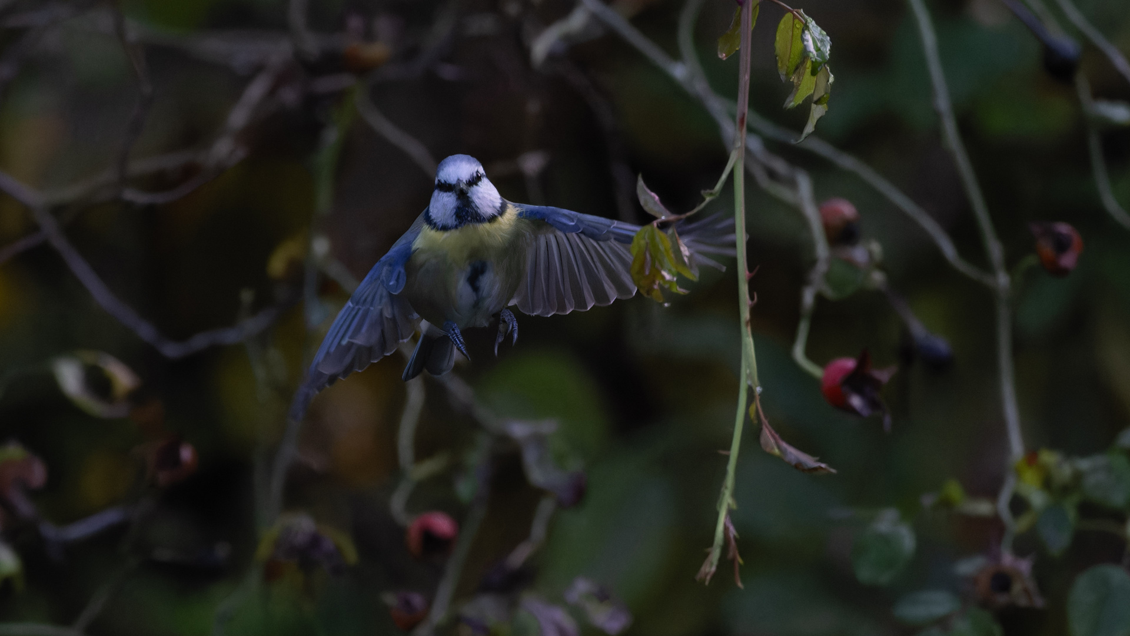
To pick up the out-of-focus leaf near (96, 383), how wide is it across in inches? Answer in JSON. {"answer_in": 1.0}
What's the depth to the out-of-focus leaf near (96, 383) in inches? Answer in JSON. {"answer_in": 19.6}
How long is the out-of-focus leaf near (96, 383), as best you can tell in inches? Answer in JSON. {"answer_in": 1.5}
